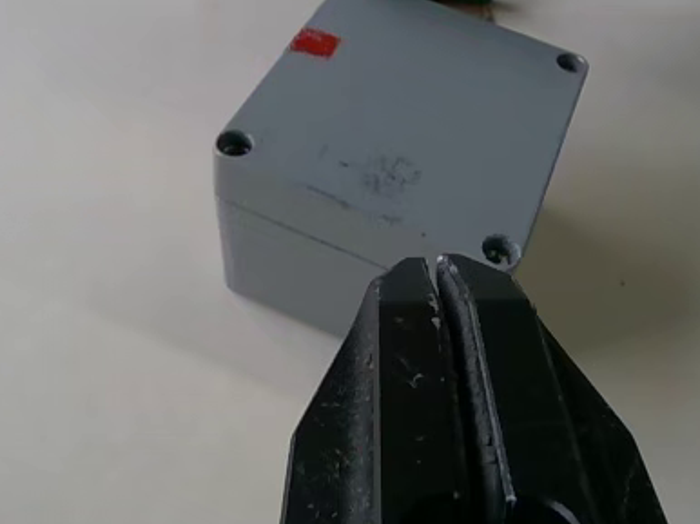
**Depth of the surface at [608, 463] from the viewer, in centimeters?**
6cm

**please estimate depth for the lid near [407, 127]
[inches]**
7in

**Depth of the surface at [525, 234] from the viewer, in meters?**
0.15m

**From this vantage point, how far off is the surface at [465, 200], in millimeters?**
156mm

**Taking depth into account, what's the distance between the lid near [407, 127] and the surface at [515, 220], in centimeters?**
3cm

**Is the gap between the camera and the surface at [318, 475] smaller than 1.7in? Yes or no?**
no

